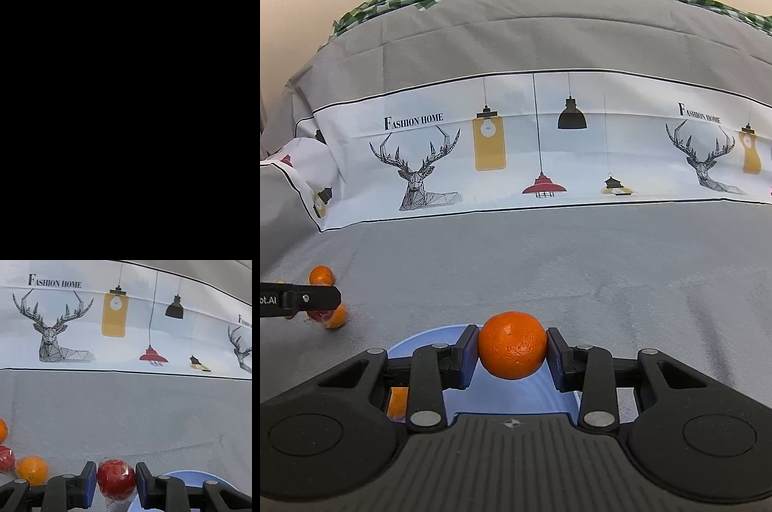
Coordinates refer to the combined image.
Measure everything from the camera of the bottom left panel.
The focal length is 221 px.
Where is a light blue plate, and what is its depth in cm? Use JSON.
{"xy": [195, 478], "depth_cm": 28.8}
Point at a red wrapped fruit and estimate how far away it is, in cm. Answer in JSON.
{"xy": [116, 480], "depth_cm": 13.7}
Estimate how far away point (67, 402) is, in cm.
37.2
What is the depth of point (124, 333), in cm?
54.1
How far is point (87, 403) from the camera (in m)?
0.380
